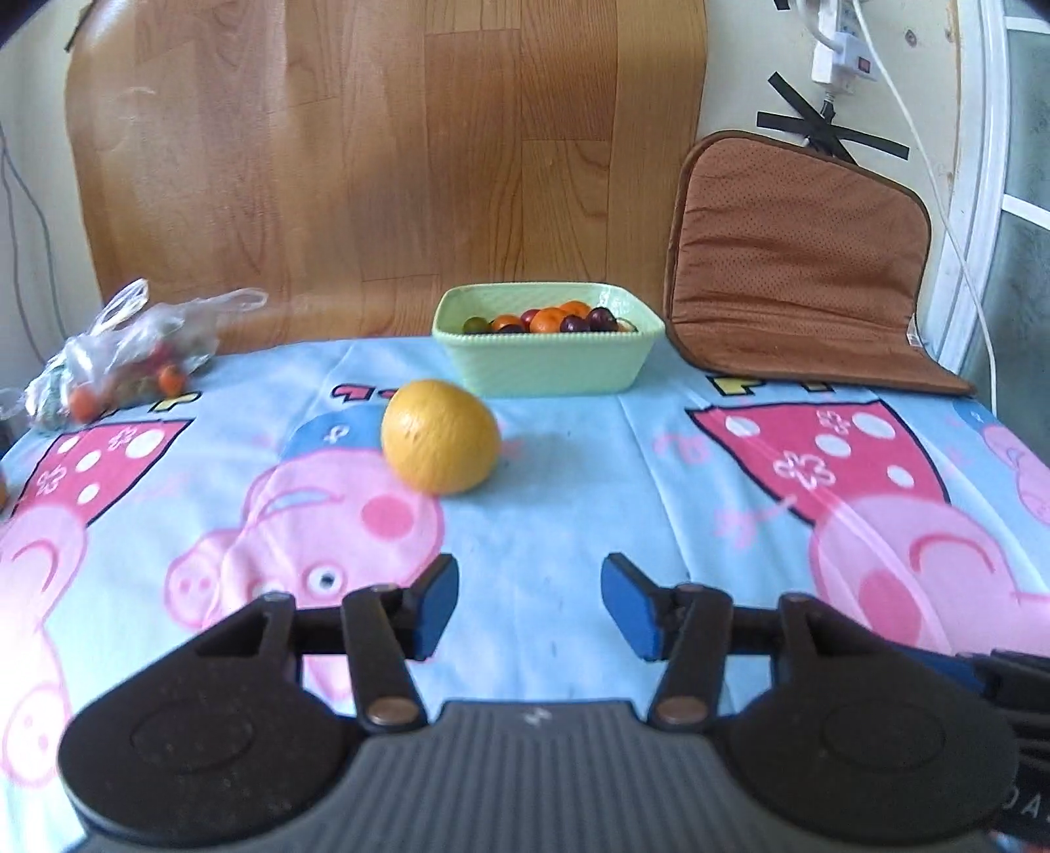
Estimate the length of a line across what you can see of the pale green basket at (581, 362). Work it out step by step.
Actual size: about 15.3 cm
Opposite edges: (438, 341), (658, 337)
Size in the image = sqrt((658 - 438)^2 + (341 - 337)^2) = 220 px
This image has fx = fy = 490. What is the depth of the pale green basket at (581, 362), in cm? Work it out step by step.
Depth = focal length * actual size / size in the image = 490 * 15.3 / 220 = 34.1 cm
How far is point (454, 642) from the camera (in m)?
0.191
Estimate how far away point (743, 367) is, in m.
0.389
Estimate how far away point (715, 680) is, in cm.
6.4
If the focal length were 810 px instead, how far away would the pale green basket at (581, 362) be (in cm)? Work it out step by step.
Depth = focal length * actual size / size in the image = 810 * 15.3 / 220 = 56.3 cm
